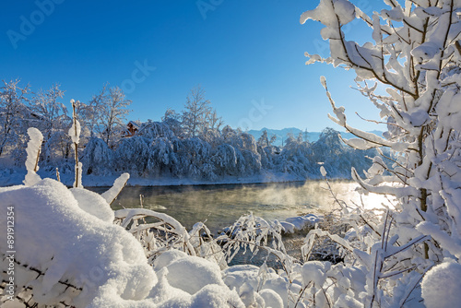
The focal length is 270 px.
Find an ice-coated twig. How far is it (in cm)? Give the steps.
Position in the image: (76, 142)
Opposite edges: (73, 100), (79, 187)
Size in pixels = sqrt((79 - 73)^2 + (187 - 100)^2) = 87 px
True size ≈ 50.0 cm
Distance from the camera = focal length * true size / size in pixels = 270 * 50.0 / 87 = 155.2 cm
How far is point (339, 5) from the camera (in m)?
1.403
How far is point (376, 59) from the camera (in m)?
1.553
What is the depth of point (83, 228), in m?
1.239
